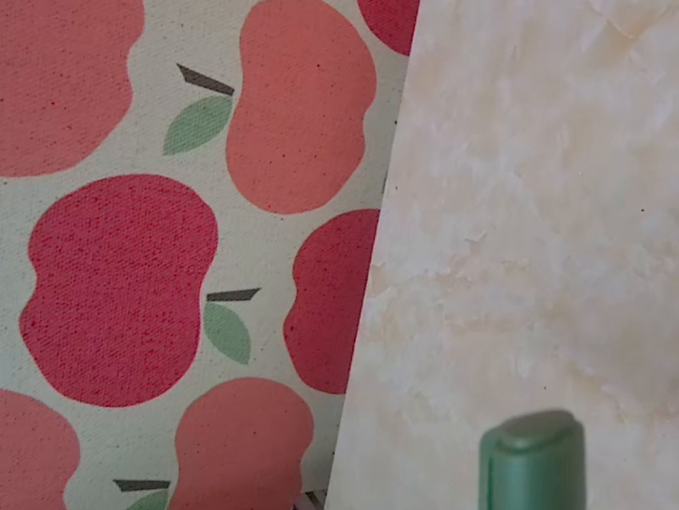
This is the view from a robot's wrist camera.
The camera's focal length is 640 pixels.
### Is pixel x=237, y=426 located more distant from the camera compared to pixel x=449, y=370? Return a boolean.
true

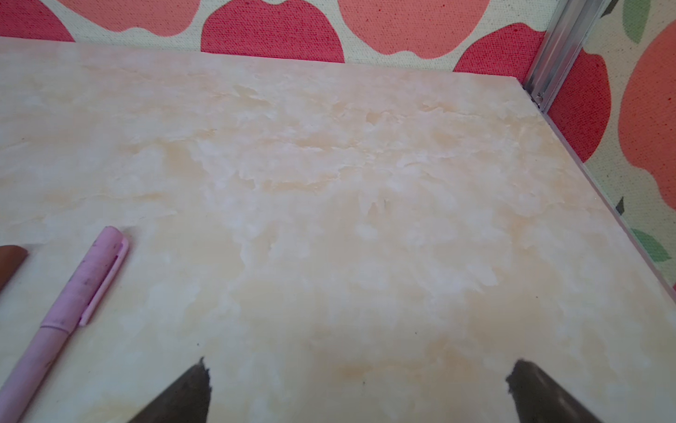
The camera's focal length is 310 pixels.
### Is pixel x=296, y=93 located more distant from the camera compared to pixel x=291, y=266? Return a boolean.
true

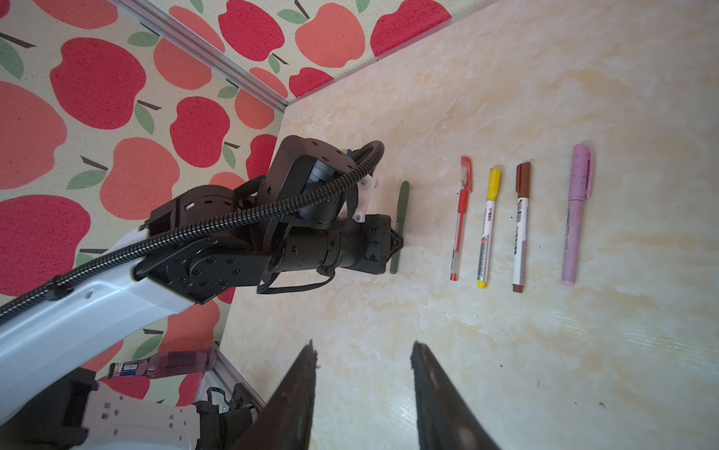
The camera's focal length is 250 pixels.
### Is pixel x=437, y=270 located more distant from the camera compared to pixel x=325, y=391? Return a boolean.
false

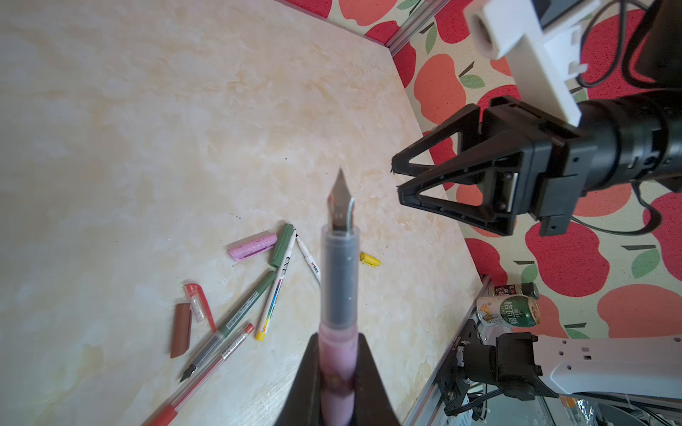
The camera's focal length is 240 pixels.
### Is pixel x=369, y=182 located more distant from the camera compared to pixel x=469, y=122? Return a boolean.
true

